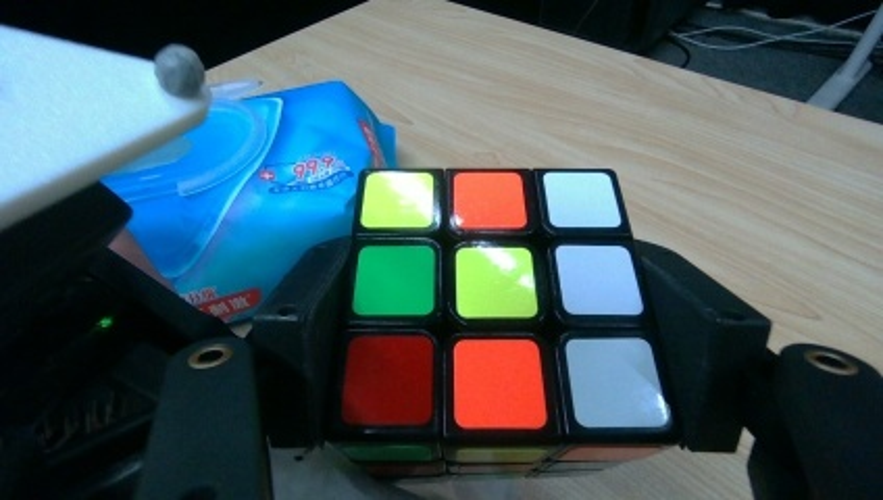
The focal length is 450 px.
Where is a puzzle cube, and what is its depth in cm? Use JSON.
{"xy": [498, 303], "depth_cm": 9.0}
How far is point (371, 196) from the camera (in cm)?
11.0
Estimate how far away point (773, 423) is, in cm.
6.1
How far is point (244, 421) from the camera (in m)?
0.054
